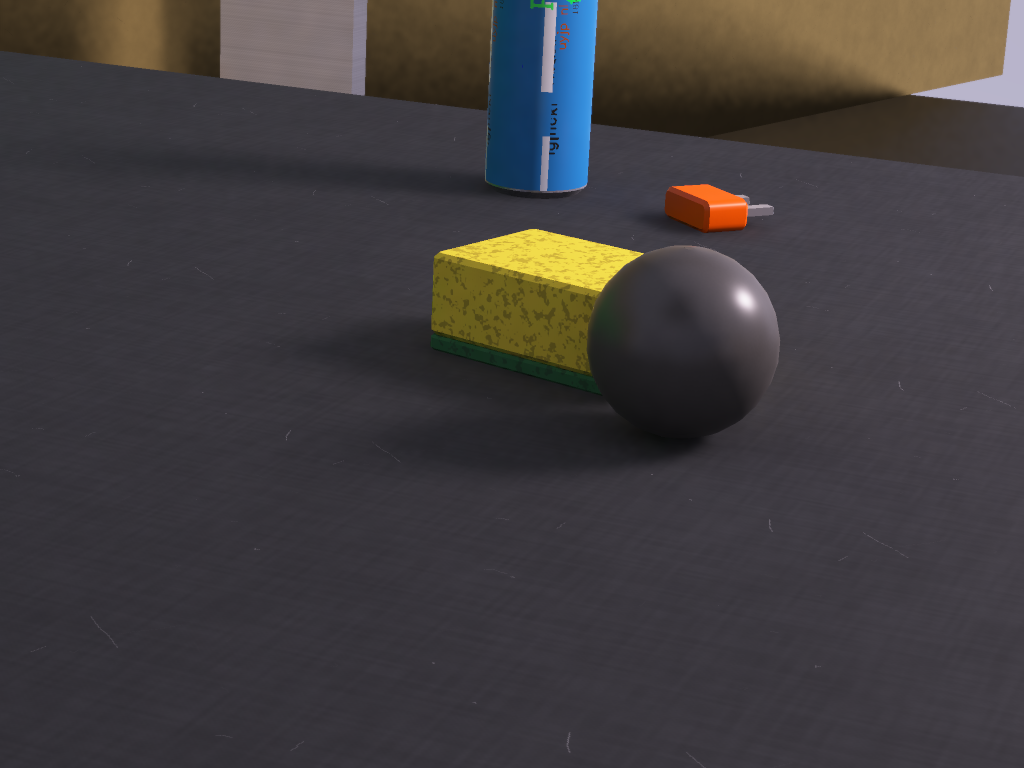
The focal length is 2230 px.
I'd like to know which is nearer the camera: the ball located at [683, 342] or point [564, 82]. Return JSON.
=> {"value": "ball located at [683, 342]"}
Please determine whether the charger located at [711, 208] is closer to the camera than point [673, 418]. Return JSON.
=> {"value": false}
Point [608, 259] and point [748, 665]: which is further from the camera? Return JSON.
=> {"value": "point [608, 259]"}
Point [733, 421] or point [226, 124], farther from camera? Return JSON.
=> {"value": "point [226, 124]"}
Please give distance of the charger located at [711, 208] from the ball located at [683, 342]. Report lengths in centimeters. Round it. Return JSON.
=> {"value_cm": 34}
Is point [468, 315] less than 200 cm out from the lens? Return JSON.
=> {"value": true}
